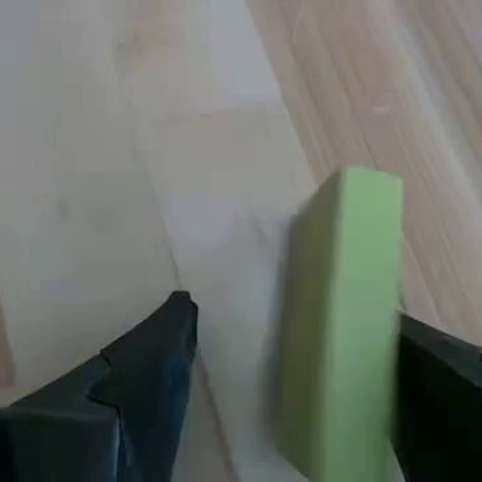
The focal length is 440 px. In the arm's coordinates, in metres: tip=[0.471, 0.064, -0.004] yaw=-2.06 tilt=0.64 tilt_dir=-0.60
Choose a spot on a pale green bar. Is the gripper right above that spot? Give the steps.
Pale green bar: at (340, 322)
Where the gripper would land: (281, 319)
Gap right in the picture ≈ 0.007 m
Gap up in the picture ≈ -0.004 m
Picture right, in the arm's axes = (cos(yaw), sin(yaw)) = (cos(-2.06), sin(-2.06)) = (-0.470, -0.883)
Picture up, in the arm's axes = (-sin(yaw), cos(yaw)) = (0.883, -0.470)
Move = gap right × picture right + gap up × picture up = 0.007 × (-0.470, -0.883) + (-0.004) × (0.883, -0.470) = (-0.007, -0.004) m
Goal = tip + move = (0.471, 0.064) + (-0.007, -0.004) = (0.464, 0.060) m
Distance to move = √((-0.007)² + (-0.004)²) = 0.008 m
Lined up (within 0.02 m)? 0.008 < 0.02, so yes
